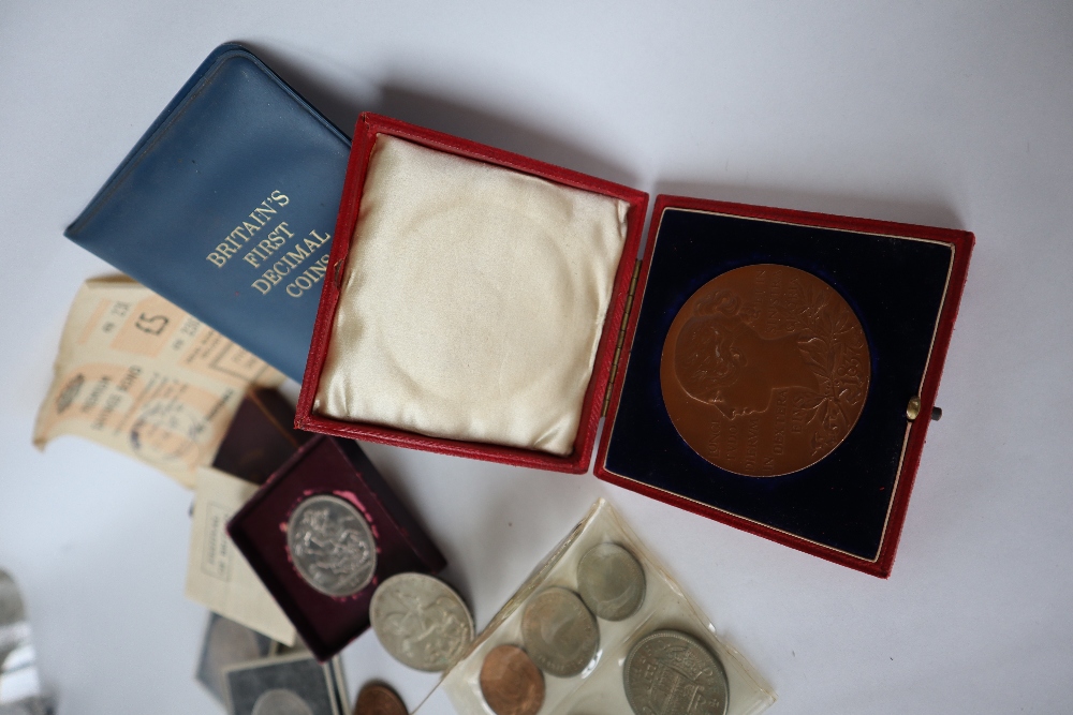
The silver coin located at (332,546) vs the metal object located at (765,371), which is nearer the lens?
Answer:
It looks like the metal object is nearer.
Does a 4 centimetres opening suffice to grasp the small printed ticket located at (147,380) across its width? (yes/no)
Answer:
No.
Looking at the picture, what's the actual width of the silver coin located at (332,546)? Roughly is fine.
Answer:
4 centimetres, roughly.
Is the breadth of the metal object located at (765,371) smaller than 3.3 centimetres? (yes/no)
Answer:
No.
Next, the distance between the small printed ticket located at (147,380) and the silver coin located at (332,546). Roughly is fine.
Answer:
The distance is about 11 centimetres.
